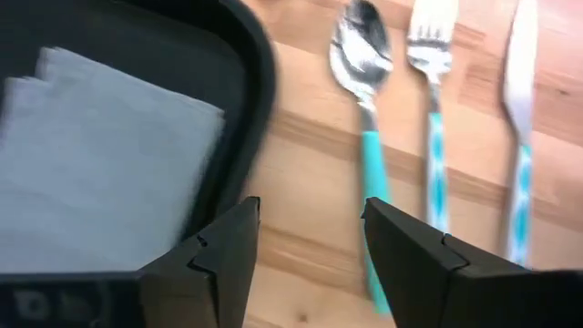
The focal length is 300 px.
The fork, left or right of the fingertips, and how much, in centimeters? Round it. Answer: right by 9
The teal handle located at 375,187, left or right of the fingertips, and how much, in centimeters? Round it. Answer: right by 4
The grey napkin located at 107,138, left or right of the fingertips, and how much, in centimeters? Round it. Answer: left by 13
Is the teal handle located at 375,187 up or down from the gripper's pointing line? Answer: down
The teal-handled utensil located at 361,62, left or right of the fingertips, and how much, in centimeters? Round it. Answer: right by 3
